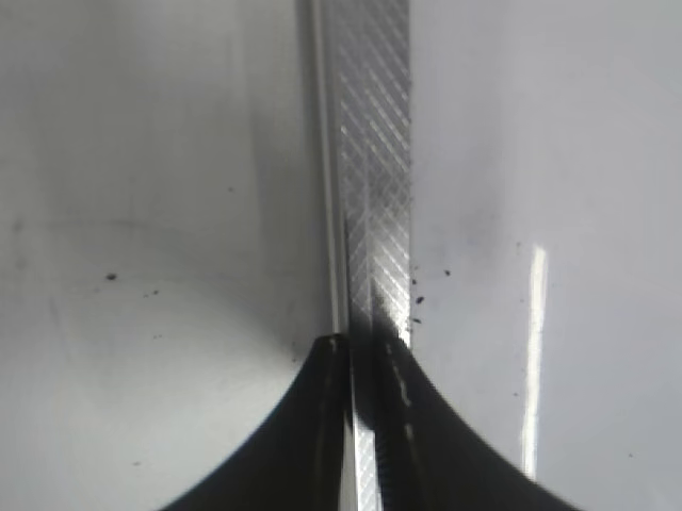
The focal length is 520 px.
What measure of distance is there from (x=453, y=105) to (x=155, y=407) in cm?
9.6

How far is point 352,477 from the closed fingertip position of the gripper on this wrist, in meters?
0.02

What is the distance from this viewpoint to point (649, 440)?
0.17 meters

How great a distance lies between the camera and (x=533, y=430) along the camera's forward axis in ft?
0.49

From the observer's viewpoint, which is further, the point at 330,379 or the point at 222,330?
the point at 222,330

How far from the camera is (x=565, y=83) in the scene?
12.1 centimetres

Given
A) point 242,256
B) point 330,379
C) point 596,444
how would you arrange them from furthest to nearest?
point 596,444 → point 242,256 → point 330,379

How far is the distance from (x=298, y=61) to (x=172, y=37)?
0.079ft

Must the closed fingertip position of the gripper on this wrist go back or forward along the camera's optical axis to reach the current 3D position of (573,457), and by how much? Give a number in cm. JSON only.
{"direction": "forward", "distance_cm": 3.9}

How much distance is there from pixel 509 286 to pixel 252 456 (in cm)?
8.4

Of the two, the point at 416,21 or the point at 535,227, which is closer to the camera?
the point at 416,21

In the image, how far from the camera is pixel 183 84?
0.335ft

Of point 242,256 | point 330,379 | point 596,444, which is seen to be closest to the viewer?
point 330,379

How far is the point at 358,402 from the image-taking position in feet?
0.39

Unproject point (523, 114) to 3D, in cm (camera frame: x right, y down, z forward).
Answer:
(4.2, -2.8, 12.0)

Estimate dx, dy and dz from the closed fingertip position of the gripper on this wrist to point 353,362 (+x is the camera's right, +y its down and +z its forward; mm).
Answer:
(0, -8, -5)

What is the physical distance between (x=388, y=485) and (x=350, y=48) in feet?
0.26

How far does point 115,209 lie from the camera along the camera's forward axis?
106 millimetres

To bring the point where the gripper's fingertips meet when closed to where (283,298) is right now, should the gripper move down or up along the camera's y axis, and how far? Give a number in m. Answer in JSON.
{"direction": "up", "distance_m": 0.021}

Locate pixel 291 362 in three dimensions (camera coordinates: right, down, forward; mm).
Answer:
(-12, 30, 128)

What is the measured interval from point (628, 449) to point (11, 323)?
0.17 metres

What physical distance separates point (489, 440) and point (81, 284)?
112mm

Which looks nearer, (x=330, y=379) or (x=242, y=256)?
(x=330, y=379)

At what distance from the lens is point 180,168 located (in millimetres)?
107

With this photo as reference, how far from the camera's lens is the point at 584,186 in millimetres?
131

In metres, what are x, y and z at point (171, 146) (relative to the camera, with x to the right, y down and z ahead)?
(-0.034, -0.018, 0.105)

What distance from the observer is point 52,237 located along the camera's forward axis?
10.5 centimetres
